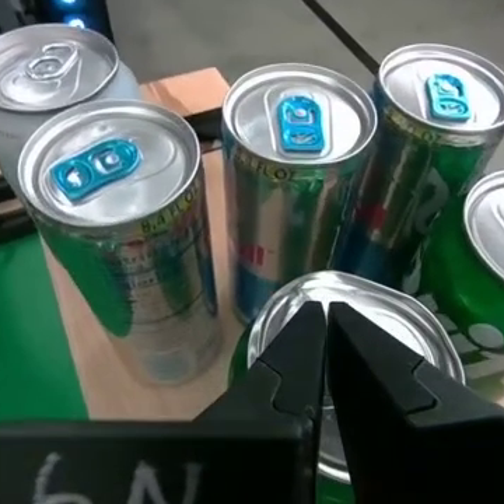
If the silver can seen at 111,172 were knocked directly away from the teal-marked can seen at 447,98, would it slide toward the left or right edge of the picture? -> left
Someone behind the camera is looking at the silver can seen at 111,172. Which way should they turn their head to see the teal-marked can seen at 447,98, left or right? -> right
